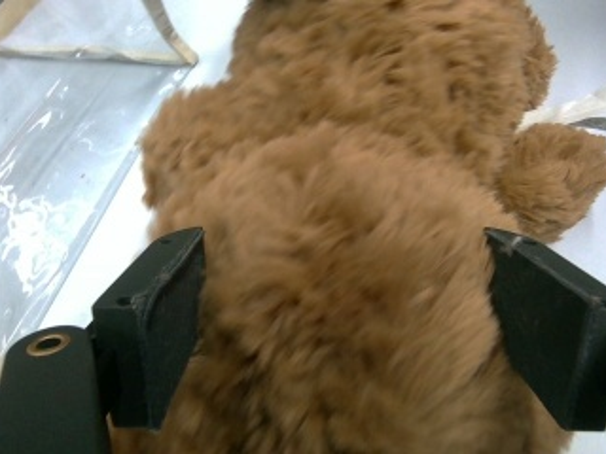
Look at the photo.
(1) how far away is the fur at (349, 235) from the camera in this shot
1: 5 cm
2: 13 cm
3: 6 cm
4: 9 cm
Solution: 4
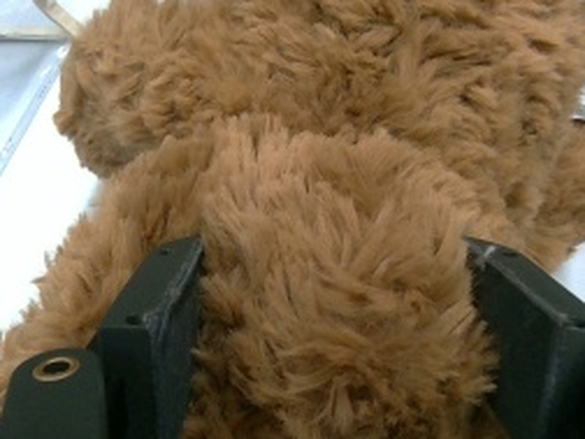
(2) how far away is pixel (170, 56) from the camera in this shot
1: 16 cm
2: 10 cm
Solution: 1
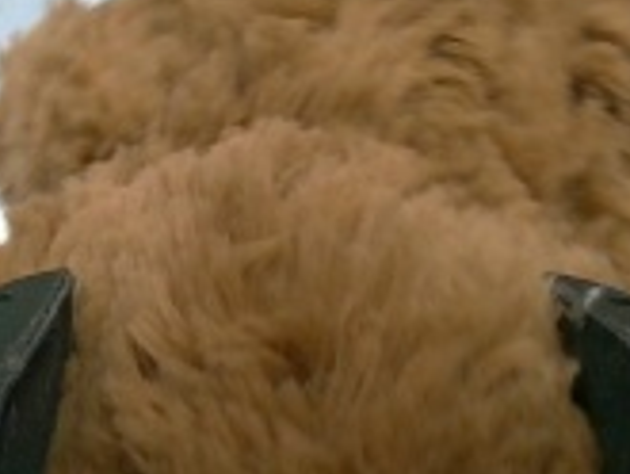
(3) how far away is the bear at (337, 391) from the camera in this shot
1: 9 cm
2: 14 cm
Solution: 1
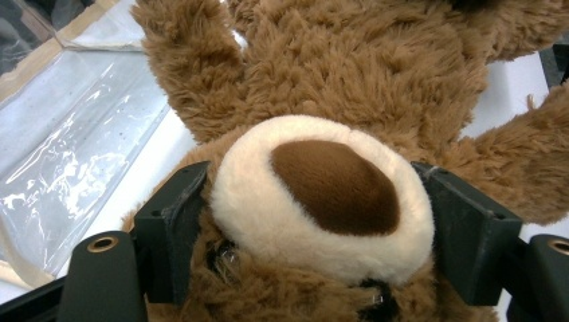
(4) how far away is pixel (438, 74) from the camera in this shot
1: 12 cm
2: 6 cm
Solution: 1
